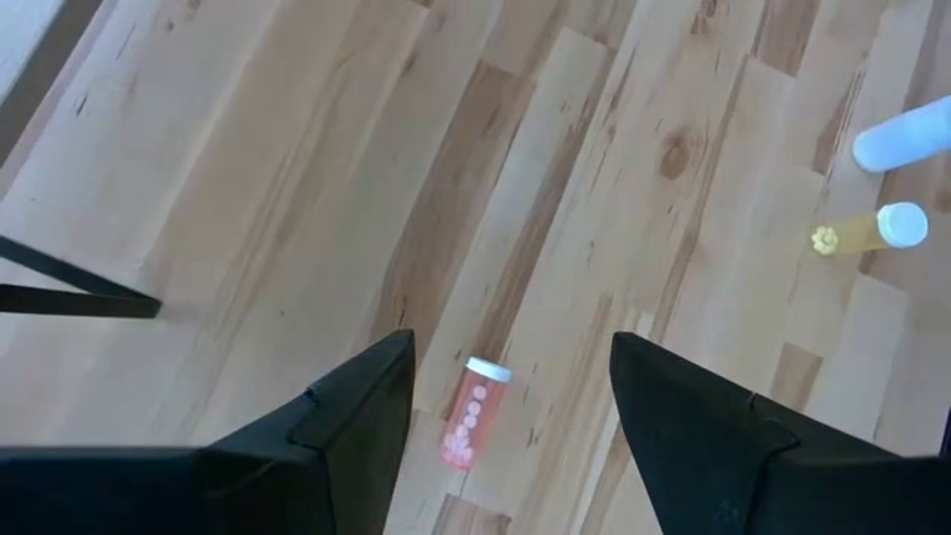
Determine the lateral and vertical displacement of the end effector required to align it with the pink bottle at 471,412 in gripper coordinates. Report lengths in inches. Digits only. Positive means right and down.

(-0.6, 5.0)

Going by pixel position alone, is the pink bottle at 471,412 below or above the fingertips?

below

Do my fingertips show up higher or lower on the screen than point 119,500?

higher

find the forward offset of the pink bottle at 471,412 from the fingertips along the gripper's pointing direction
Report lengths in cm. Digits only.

15.4

